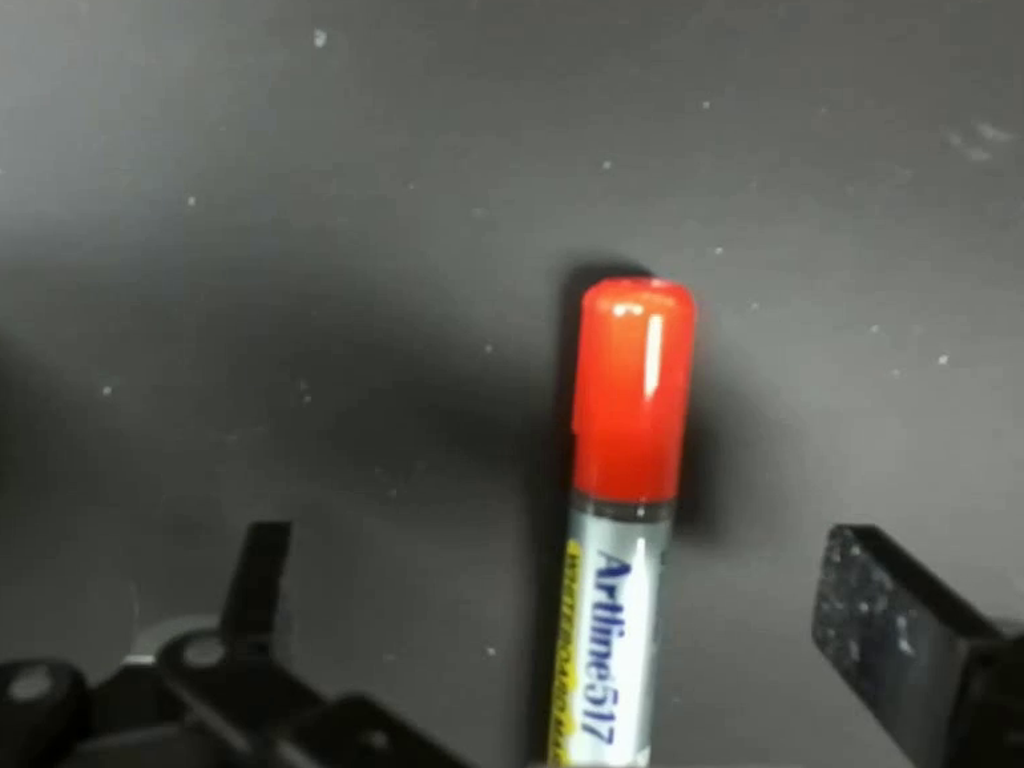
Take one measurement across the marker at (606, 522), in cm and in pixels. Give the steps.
Real size ≈ 1.7 cm
Edges: (570, 519), (671, 528)
Apparent size = √((671 − 570)² + (528 − 519)²) = 101 px
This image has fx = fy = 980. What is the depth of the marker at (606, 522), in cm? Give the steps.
Distance from the camera = focal length × real size ÷ apparent size = 980 × 1.7 ÷ 101 = 16.5 cm
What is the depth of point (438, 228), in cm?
16.8
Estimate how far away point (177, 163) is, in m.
0.163
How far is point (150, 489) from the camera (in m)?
0.178
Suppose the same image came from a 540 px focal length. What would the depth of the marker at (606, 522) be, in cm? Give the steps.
Distance from the camera = focal length × real size ÷ apparent size = 540 × 1.7 ÷ 101 = 9.1 cm
